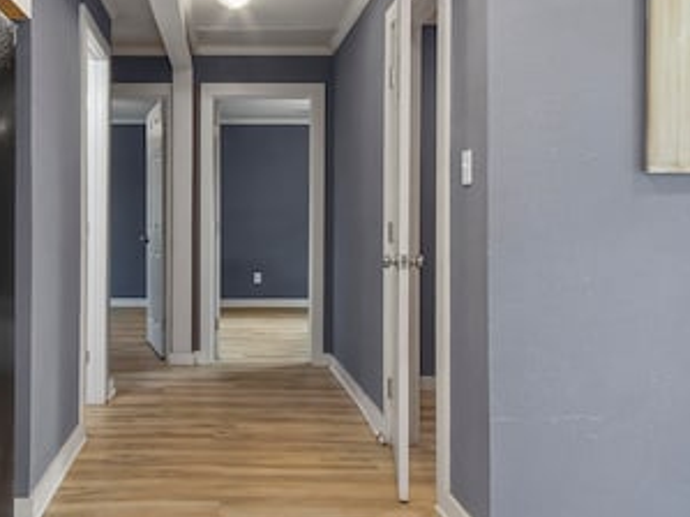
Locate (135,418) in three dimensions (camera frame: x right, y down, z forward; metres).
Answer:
(-1.13, 0.86, 4.09)

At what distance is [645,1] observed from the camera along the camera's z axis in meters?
2.48

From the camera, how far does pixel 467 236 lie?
2663mm

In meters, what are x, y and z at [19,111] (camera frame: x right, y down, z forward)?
(-1.17, -0.53, 2.64)

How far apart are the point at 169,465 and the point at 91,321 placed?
1.18m

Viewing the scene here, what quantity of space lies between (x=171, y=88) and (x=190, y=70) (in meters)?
0.20

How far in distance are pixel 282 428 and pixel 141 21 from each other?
2738 mm

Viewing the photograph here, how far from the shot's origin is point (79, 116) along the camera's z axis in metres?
3.48

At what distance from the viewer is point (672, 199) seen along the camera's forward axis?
253cm

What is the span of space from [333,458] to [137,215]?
6.28 m

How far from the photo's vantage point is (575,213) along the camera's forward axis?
2.50m

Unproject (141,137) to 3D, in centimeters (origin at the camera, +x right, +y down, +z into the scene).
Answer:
(-245, -147, 909)

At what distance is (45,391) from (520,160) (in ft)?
6.27

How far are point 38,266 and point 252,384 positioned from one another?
8.25 ft

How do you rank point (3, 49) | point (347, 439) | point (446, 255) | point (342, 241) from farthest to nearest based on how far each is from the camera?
point (342, 241) → point (347, 439) → point (446, 255) → point (3, 49)

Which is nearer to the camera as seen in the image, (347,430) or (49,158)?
(49,158)

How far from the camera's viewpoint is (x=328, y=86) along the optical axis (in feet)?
19.1

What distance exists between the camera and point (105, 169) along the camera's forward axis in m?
4.25

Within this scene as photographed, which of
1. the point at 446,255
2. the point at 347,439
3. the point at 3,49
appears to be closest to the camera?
the point at 3,49

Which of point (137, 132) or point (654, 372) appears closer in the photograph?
point (654, 372)

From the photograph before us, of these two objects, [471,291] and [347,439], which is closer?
[471,291]

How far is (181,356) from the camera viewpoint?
18.7 feet

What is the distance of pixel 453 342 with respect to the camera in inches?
110
